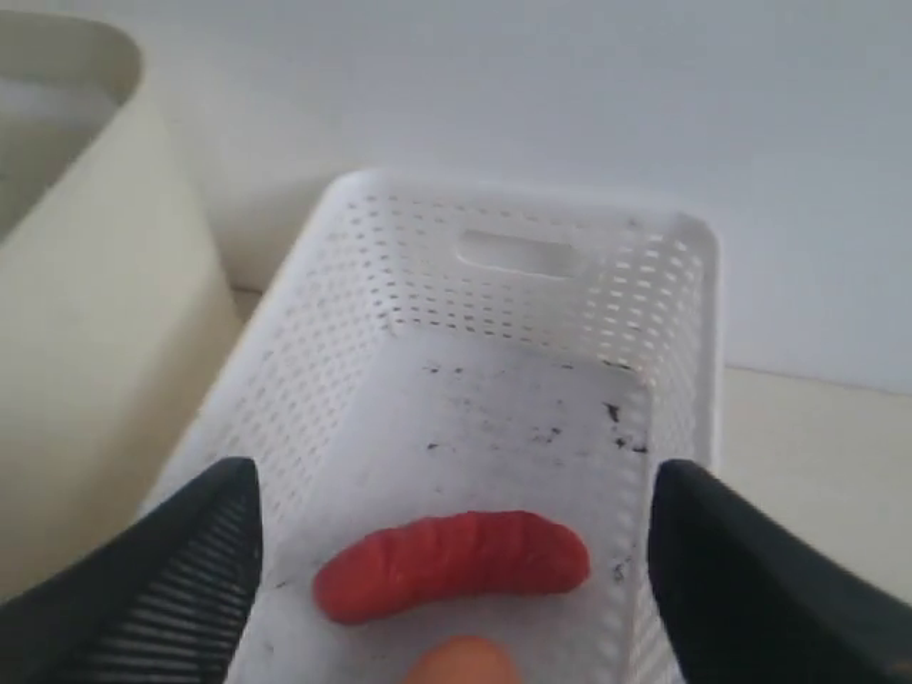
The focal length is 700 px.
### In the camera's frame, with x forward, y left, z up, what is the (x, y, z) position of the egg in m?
(0.223, -0.003, -0.109)

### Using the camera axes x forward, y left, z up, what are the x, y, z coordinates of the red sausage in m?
(0.237, -0.020, -0.080)

